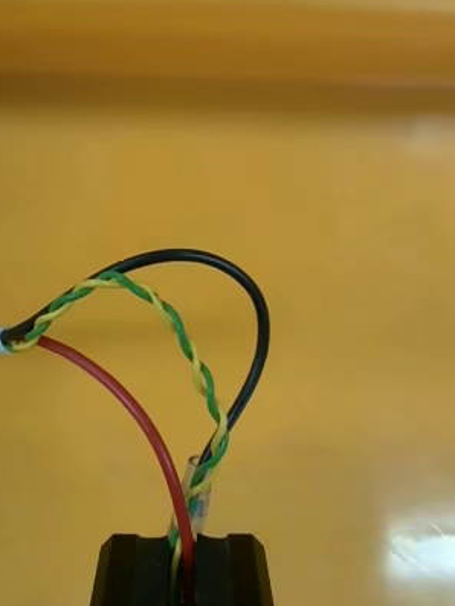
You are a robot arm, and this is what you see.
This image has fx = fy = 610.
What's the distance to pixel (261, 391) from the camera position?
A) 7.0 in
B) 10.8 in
A)
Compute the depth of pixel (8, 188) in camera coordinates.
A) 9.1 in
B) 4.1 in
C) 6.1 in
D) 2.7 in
C)
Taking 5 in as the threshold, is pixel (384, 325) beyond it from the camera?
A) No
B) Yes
B)
